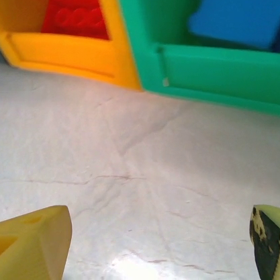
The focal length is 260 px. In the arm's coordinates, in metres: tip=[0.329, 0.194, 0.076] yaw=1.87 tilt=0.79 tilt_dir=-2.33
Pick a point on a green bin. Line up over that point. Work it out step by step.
Green bin: at (246, 82)
Spot straight below the gripper: (210, 202)
Error right in the picture ≈ 0.030 m
Error up in the picture ≈ 0.053 m
Picture right, in the arm's axes = (cos(yaw), sin(yaw)) = (cos(1.87), sin(1.87)) = (-0.295, 0.956)
Picture up, in the arm's axes = (-sin(yaw), cos(yaw)) = (-0.956, -0.295)
Move = error right × picture right + error up × picture up = 0.030 × (-0.295, 0.956) + 0.053 × (-0.956, -0.295) = (-0.060, 0.013) m
Goal = tip + move = (0.329, 0.194) + (-0.060, 0.013) = (0.269, 0.207) m
Length of the move = √((-0.060)² + 0.013²) = 0.061 m
Already lined up (within 0.02 m)? 0.061 ≥ 0.02, so no
